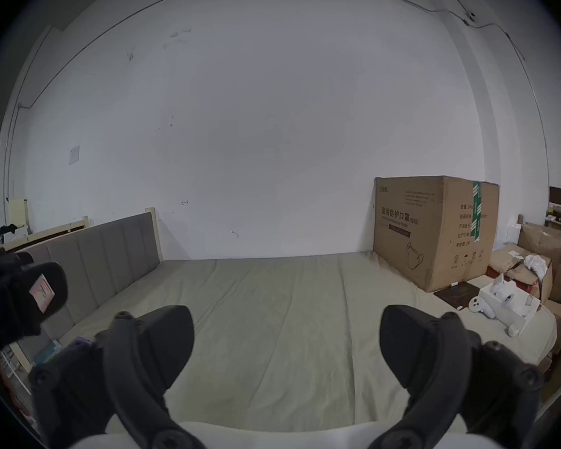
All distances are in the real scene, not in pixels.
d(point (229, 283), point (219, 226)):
43 centimeters
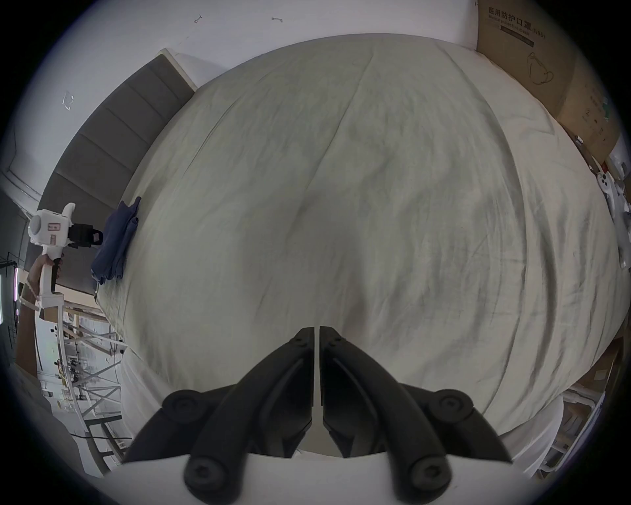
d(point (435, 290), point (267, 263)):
14 centimeters
